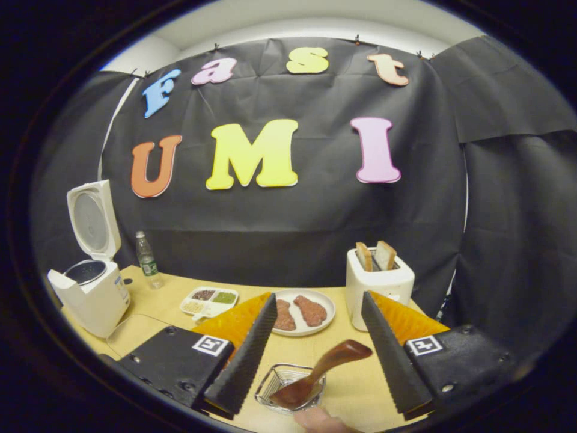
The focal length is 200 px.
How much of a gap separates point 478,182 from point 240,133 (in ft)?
3.359

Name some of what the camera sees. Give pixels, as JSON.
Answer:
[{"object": "wire chopstick holder", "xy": [280, 385]}, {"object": "wooden spoon", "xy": [320, 371]}]

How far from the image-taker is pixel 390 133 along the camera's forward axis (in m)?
0.620

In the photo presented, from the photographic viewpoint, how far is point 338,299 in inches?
19.91

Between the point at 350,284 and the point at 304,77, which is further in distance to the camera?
the point at 304,77

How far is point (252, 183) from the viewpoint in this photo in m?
0.693

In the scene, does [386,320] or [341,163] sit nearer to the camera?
[386,320]

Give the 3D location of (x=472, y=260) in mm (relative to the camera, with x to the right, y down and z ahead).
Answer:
(795, 219, 529)

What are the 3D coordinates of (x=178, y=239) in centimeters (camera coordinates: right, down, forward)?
(-45.6, 10.0, 69.3)

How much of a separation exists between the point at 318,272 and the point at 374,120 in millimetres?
725

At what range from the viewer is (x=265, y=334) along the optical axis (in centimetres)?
10.2

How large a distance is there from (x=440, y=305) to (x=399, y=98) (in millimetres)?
1220

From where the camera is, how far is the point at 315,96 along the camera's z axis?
664 mm

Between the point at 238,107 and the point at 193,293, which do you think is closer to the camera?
the point at 193,293

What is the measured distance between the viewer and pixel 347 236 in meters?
0.672

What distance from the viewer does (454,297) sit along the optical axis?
61.5 centimetres

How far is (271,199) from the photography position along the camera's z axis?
0.688 metres

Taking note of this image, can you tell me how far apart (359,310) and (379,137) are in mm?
680
